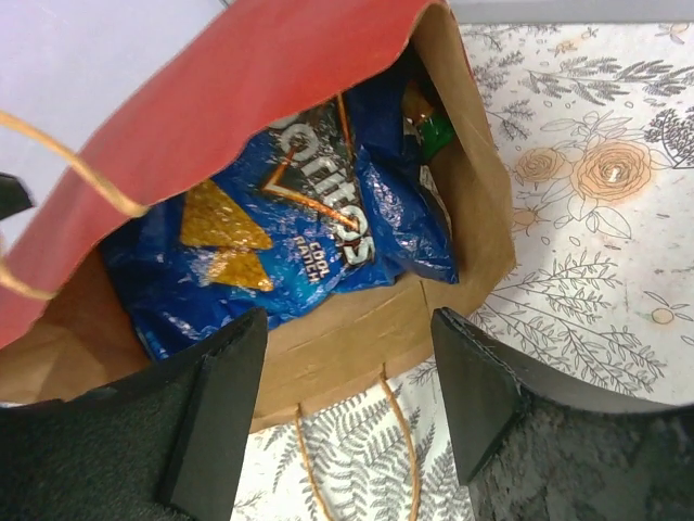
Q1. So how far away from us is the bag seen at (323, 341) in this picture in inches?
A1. Around 11.7 inches.

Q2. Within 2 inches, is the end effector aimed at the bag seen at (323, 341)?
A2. Nope.

